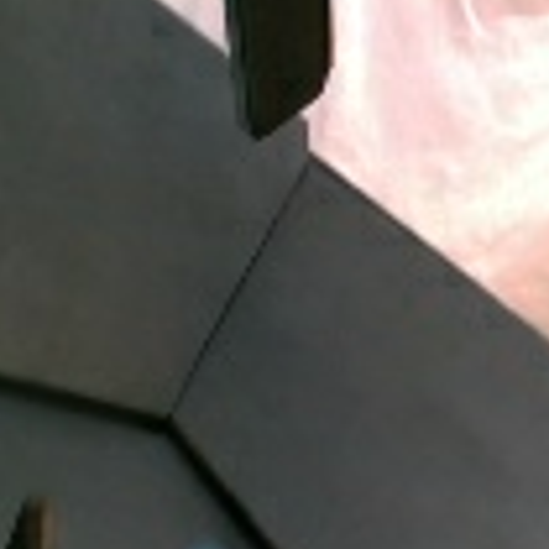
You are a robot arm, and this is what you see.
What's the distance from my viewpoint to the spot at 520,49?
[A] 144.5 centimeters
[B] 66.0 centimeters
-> [B] 66.0 centimeters
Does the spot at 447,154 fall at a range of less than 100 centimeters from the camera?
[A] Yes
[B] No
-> [A] Yes
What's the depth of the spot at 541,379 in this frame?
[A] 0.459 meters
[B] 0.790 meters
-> [A] 0.459 meters
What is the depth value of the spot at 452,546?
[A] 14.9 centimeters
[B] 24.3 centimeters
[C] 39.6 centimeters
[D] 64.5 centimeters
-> [C] 39.6 centimeters
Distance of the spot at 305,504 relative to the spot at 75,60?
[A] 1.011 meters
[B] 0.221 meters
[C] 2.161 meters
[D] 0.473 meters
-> [B] 0.221 meters
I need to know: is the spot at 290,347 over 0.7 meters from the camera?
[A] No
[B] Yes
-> [A] No
